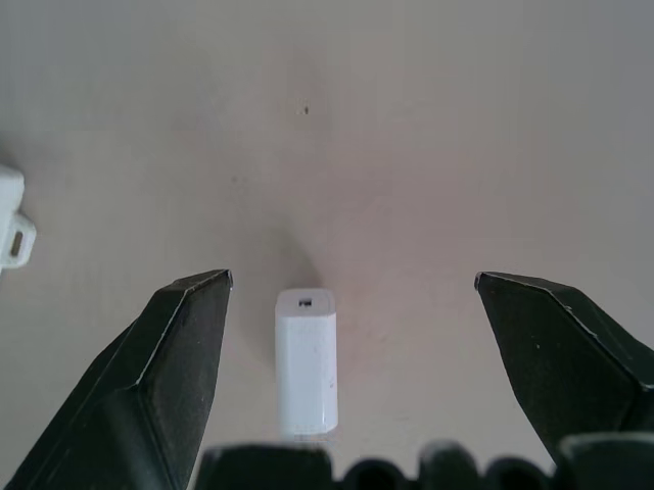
distant one of the small white cube-shaped charger located at (306, 359), the surface at (406, 142) - the surface at (406, 142)
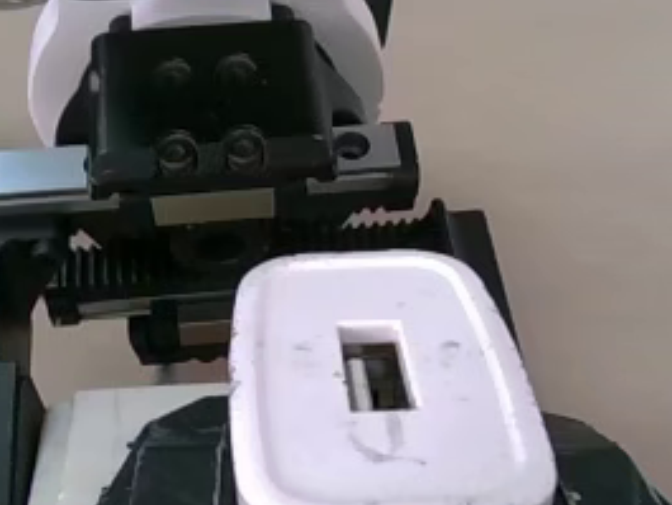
distant one of the charger located at (384, 493), the surface at (366, 163) - the surface at (366, 163)
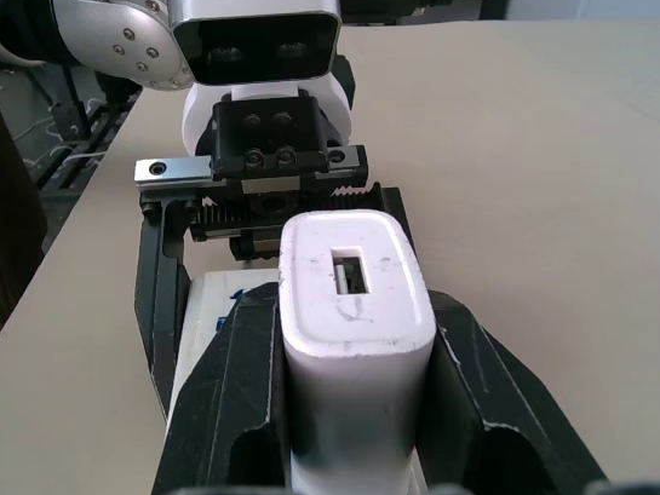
distant one of the surface at (659, 137), the surface at (260, 361) - the surface at (659, 137)
